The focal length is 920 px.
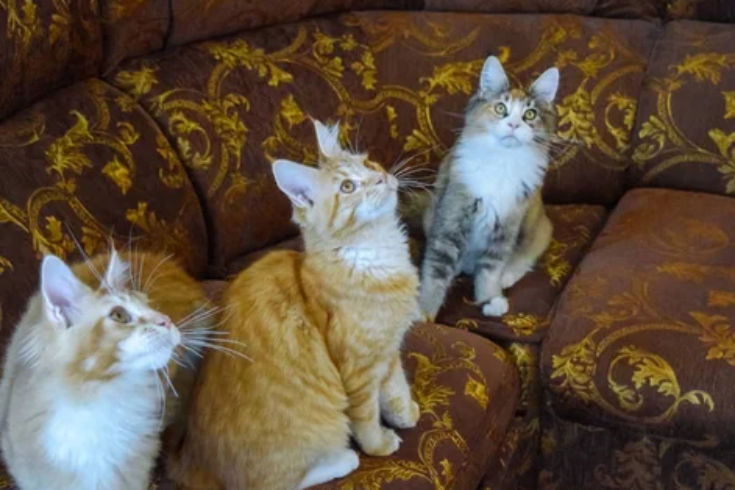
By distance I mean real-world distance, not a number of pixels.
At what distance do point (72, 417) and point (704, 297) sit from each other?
123 centimetres

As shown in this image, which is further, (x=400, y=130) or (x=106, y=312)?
(x=400, y=130)

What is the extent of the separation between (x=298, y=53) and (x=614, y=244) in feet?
2.71

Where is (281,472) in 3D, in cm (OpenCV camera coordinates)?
(-13, 33, 133)

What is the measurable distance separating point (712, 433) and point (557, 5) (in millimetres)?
1216

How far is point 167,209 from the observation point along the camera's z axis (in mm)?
1746

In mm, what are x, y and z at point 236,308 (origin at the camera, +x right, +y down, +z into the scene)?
(-199, 96, 1390)

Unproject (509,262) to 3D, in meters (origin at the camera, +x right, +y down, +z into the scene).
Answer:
(0.31, 0.04, 2.01)

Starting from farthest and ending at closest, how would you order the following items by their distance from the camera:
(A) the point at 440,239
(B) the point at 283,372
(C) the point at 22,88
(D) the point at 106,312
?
(A) the point at 440,239 > (C) the point at 22,88 > (B) the point at 283,372 > (D) the point at 106,312

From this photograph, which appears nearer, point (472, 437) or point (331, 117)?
point (472, 437)

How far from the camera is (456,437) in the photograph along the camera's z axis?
1.52 metres

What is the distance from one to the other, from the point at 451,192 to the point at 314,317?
0.71 m

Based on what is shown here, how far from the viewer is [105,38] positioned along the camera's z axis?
1814 millimetres

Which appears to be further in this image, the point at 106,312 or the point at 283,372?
the point at 283,372

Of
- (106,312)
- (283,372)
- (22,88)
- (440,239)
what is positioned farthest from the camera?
(440,239)

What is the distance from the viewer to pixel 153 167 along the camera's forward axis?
5.74 ft

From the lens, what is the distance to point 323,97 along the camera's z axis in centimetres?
210

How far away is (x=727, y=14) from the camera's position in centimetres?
231

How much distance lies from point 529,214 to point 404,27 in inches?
24.5

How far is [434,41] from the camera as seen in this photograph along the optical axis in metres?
2.33

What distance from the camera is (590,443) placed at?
1793 millimetres

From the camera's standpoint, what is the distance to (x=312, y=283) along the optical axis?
1.43m

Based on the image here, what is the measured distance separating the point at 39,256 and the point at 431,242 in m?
0.85
